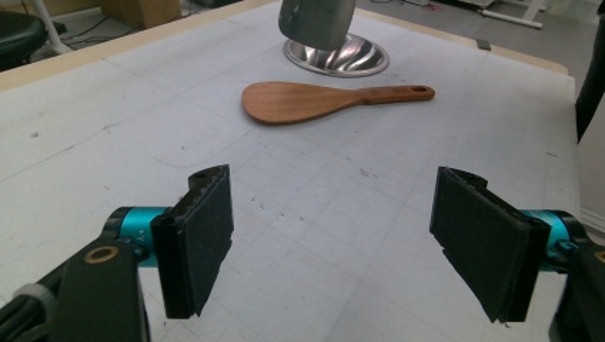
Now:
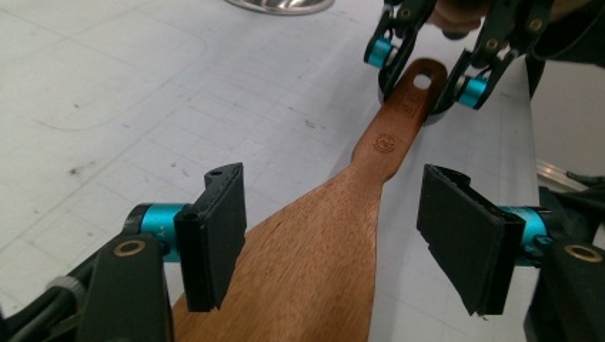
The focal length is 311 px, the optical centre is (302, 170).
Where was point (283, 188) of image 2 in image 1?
[340, 225]
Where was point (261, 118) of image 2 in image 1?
[323, 166]
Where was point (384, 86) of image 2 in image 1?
moved
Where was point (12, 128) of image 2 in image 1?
[140, 163]
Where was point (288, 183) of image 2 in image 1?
[345, 221]
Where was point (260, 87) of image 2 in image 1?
[323, 139]
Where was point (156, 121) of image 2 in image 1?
[240, 163]
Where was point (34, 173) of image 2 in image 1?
[155, 197]
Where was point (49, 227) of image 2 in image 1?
hidden
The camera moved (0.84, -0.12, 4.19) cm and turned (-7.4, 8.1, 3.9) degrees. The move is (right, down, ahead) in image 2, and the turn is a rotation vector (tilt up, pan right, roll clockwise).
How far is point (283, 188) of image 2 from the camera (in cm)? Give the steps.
Same point in image 1: (340, 225)
Lens distortion: small
Corrected for the turn = (340, 225) rotated by (7.4, -8.1, -3.9) degrees = (298, 183)
Disparity in x = 298 - 283 = 15 px
Pixels from centre = 298 - 302 = -4 px
Depth = (focal length * move right - pixels from centre * move ahead) / disparity = (311 * 0.84 - (-4) * 4.19) / 15 = (261.24 - (-16.76)) / 15 = 278 / 15 = 18.5 cm
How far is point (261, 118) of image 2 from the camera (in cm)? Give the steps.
Same point in image 1: (323, 166)
Lens distortion: small
Corrected for the turn = (323, 166) rotated by (7.4, -8.1, -3.9) degrees = (277, 126)
Disparity in x = 277 - 261 = 16 px
Pixels from centre = 277 - 302 = -25 px
Depth = (focal length * move right - pixels from centre * move ahead) / disparity = (311 * 0.84 - (-25) * 4.19) / 16 = (261.24 - (-104.75)) / 16 = 365.99 / 16 = 22.9 cm
